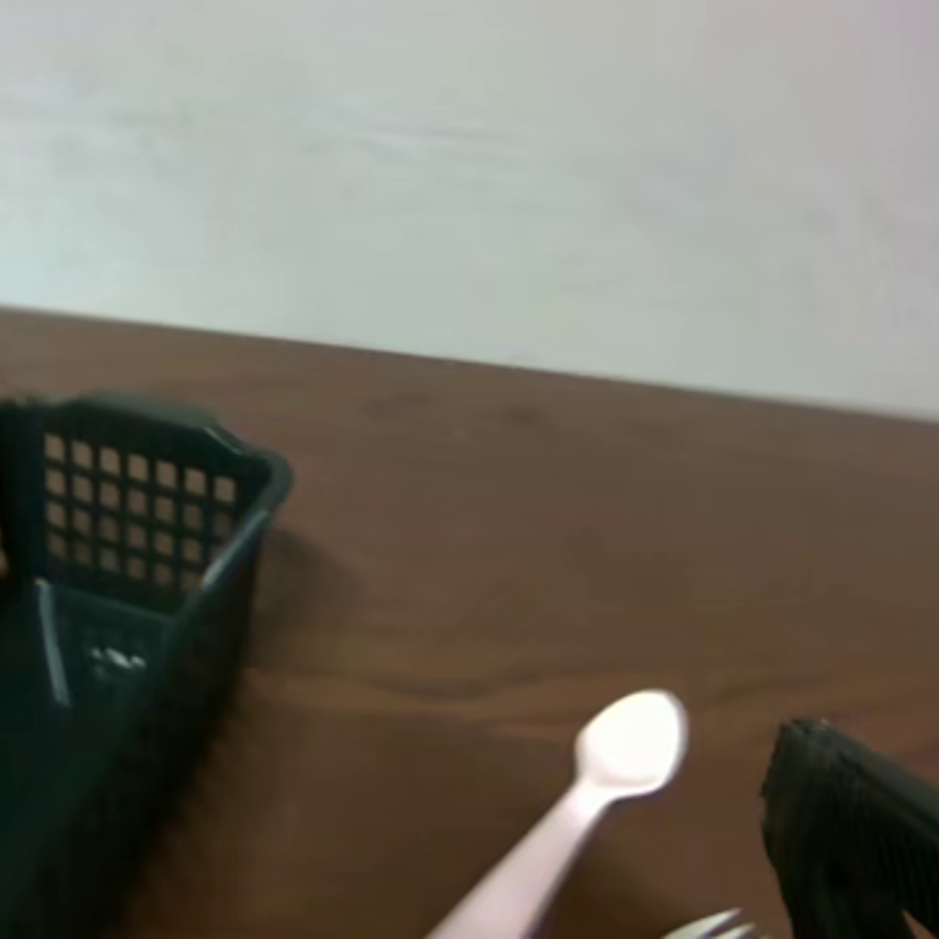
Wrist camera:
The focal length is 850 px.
- If you swept your gaze across the photo from one side edge to the other, which edge, right or left, should you start from to reach the white spoon @ (635, 739) as early as possible?
- right
- With pixel columns counted from the left edge, is the black slotted bin @ (14, 582)'s column minus the centre column negative or positive?
- negative
